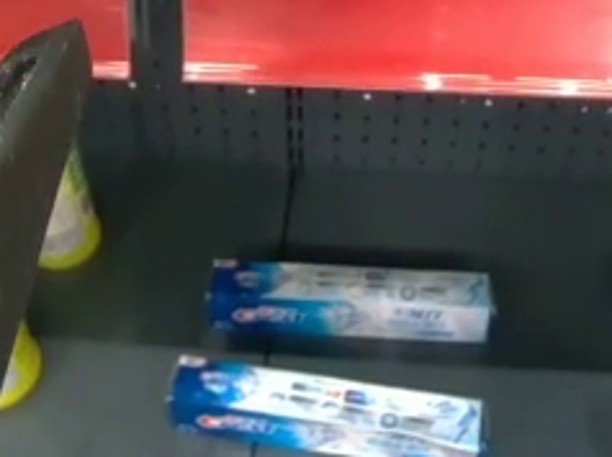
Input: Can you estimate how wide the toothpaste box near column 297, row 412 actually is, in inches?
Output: 2.0 in.
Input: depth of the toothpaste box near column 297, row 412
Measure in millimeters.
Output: 529 mm.
